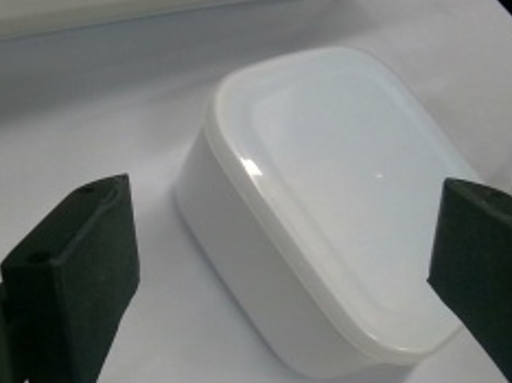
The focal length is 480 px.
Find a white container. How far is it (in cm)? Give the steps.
Position in the image: (322, 160)
Edge pixels: (240, 71), (434, 349)
Apparent span = √((434 - 240)² + (349 - 71)²) = 339 px
Physical span ≈ 12.1 cm
Distance from the camera = focal length × physical span / apparent span = 480 × 12.1 / 339 = 17.1 cm
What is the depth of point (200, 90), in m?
0.26
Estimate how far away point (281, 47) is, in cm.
31.0
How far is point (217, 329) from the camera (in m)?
0.20
